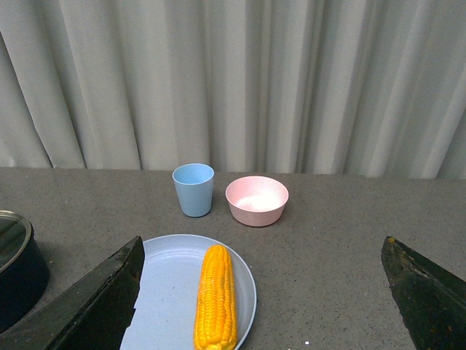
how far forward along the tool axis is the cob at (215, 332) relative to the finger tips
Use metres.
0.107

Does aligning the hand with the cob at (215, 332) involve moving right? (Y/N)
N.

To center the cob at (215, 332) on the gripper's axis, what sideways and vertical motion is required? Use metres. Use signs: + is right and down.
[-0.027, 0.224]

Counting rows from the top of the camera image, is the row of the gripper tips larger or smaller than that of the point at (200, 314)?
Smaller.

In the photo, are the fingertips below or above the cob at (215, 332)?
Above.

